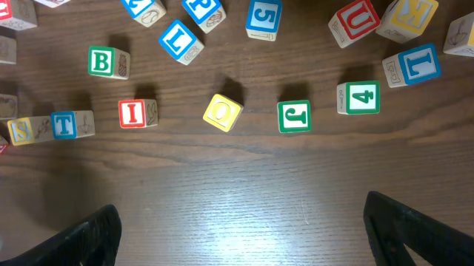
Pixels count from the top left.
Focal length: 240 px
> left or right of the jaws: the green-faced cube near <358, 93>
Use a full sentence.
To center on the green-faced cube near <358, 93>, the arm must translate right.
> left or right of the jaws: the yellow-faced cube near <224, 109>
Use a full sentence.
To center on the yellow-faced cube near <224, 109>, the arm must translate left.
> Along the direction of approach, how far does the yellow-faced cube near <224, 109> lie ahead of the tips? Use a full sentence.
Along the gripper's pointing direction, the yellow-faced cube near <224, 109> lies ahead of the fingertips by 15.5 cm.
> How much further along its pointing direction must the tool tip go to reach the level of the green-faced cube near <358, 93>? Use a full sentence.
To be level with the green-faced cube near <358, 93>, the gripper must still advance 14.5 cm.
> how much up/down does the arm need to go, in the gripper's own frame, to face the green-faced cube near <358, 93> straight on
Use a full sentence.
In the gripper's frame, the green-faced cube near <358, 93> sits relative to its pointing line, up or down, at 1.2 cm up.
